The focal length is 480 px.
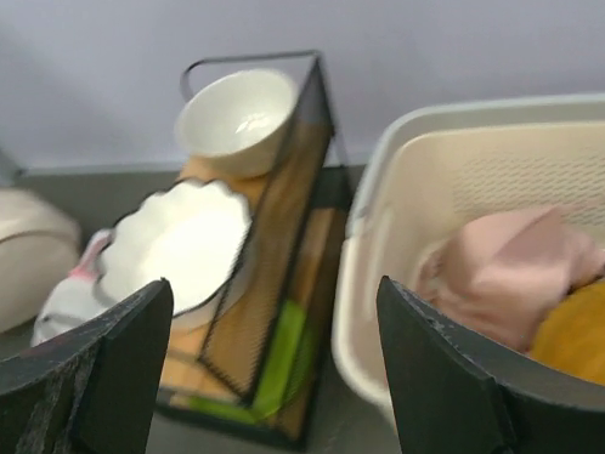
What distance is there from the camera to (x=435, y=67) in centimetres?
56.8

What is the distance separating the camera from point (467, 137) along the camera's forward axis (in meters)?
0.43

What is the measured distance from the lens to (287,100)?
44.4 cm

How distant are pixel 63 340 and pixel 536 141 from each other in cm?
42.2

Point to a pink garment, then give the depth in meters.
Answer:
(505, 270), 0.414 meters

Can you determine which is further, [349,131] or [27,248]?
[349,131]

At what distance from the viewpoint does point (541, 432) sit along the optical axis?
0.186ft

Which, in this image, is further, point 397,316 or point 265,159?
point 265,159

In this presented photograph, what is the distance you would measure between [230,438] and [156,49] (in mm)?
494

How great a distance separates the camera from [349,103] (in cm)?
63.7

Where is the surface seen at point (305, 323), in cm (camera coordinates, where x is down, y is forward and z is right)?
(8.9, 43.9, 0.3)

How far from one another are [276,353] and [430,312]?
32.9cm

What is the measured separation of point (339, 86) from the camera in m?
0.62

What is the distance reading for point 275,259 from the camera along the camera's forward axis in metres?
0.39

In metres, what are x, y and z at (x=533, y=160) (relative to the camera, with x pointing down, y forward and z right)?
(-0.060, 0.435, 0.209)

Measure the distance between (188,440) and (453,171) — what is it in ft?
1.28

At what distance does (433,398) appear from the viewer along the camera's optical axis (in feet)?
0.32
